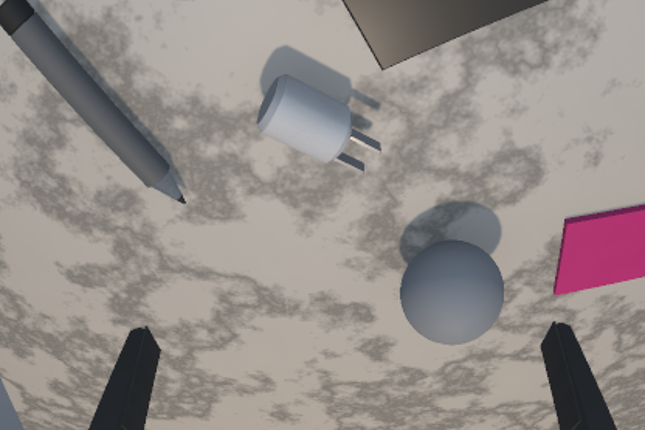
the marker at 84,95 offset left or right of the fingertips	11 cm left
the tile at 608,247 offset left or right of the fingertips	16 cm right
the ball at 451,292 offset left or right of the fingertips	5 cm right
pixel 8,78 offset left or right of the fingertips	16 cm left
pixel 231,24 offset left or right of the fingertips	5 cm left
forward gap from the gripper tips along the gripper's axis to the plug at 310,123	9 cm
